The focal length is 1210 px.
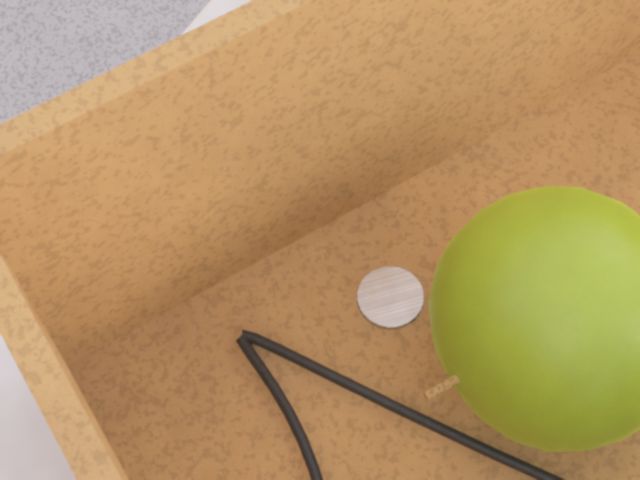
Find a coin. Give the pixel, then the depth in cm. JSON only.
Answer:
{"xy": [390, 297], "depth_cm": 38.2}

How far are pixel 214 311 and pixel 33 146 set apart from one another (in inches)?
4.66

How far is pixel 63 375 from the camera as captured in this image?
0.249 meters

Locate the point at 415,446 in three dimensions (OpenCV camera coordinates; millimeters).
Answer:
(29, 62, 362)

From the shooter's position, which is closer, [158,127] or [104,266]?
[158,127]

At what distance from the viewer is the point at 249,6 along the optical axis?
0.292 meters

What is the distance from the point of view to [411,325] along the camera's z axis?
0.379 m

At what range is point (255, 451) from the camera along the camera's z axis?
1.188 ft

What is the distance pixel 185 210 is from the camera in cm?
33.9

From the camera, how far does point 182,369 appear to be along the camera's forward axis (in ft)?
1.229

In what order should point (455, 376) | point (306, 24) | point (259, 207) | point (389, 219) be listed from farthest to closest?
1. point (389, 219)
2. point (259, 207)
3. point (455, 376)
4. point (306, 24)

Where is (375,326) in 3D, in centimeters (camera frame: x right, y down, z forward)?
(1.7, 2.7, 38.0)

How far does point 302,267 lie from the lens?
39.0 centimetres

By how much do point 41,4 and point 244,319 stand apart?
1.047 m

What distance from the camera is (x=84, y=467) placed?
240 millimetres

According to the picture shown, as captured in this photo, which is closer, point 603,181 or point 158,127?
point 158,127

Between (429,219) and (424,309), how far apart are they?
0.106ft

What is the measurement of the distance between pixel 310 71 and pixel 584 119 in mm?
133
